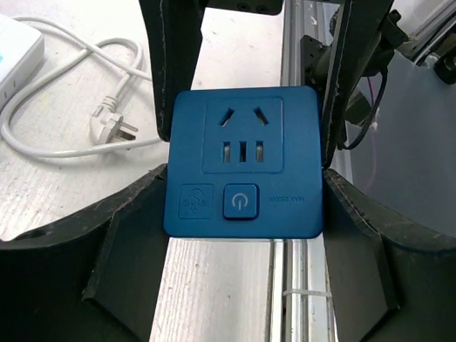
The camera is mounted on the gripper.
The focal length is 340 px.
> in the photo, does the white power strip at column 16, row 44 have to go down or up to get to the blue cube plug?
down
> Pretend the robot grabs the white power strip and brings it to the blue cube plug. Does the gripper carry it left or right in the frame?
right
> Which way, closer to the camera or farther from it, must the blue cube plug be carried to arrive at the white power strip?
farther
